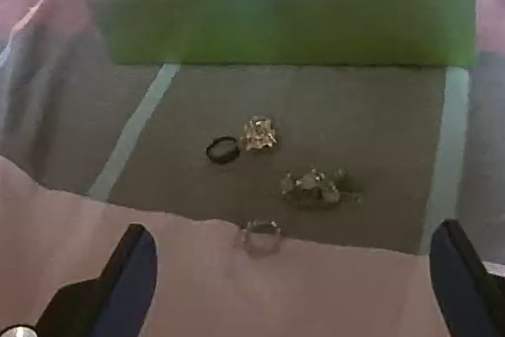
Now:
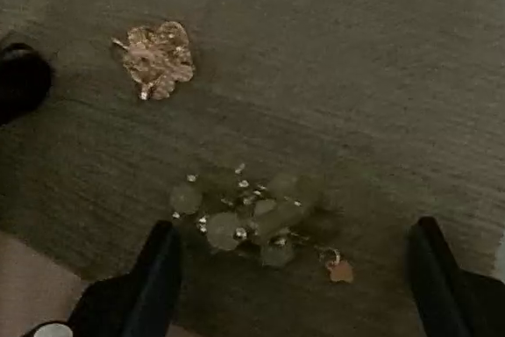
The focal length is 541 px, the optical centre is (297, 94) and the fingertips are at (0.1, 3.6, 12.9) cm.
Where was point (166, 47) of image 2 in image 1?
[263, 130]
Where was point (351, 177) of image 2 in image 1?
[359, 170]
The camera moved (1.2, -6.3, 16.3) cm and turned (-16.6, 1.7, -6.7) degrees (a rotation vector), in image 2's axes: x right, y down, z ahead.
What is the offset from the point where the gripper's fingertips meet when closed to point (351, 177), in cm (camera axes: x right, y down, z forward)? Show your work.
In image 1: (359, 170)
Lens distortion: small
With the camera's turn undone = (359, 170) rotated by (16.6, -1.7, 6.7) degrees = (343, 18)
Shift in y = 18 - 177 = -159 px
Pixels from centre = 18 - 94 = -76 px
Depth = (focal length * move down - pixels from centre * move ahead) / shift = (541 * (-6.3) - (-76) * 16.3) / (-159) = (-3408.3 - (-1238.8)) / (-159) = -2169.5 / (-159) = 13.6 cm
Right of the camera = (x - centre x) * depth / focal length = (351 - 297) * 13.6 / 541 = 1.4 cm
Down from the camera = (y - centre y) * depth / focal length = (177 - 94) * 13.6 / 541 = 2.1 cm
Offset = (right, down, depth) - fingertips = (1.4, 2.1, 13.6) - (0.1, 3.6, 12.9) = (1.3, -1.5, 0.7) cm
Between the fingers? maybe
